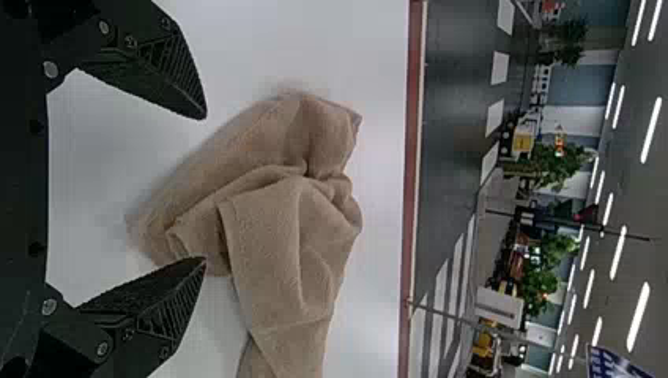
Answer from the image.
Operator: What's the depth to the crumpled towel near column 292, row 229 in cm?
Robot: Around 26.4 cm
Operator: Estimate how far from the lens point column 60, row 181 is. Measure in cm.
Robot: Around 20.1 cm
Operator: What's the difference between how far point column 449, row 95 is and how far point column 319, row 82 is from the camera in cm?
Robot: Around 349.0 cm
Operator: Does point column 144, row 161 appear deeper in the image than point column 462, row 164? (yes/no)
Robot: No
